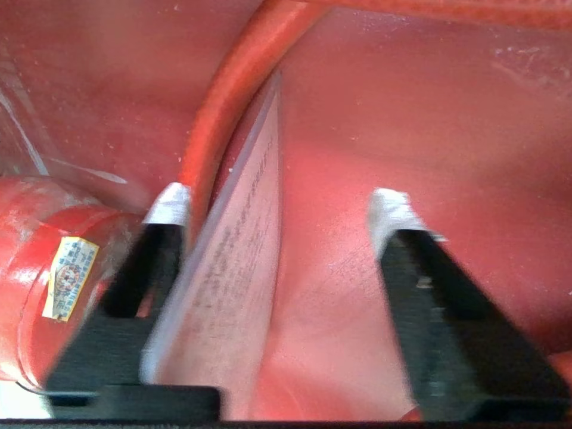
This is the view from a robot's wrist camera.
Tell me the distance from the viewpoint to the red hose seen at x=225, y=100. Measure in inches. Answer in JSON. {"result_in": 6.6}
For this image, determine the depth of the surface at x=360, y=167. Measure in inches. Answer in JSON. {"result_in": 7.3}
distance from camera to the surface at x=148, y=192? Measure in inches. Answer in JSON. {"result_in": 9.4}
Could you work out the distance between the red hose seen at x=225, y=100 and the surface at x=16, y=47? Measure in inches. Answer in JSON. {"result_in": 5.7}
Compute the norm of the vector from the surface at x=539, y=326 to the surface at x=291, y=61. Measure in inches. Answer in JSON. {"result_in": 7.0}
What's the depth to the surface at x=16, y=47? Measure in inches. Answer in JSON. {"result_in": 8.2}
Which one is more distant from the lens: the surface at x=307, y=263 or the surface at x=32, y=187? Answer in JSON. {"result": "surface at x=307, y=263"}
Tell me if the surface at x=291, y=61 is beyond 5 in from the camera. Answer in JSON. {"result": true}
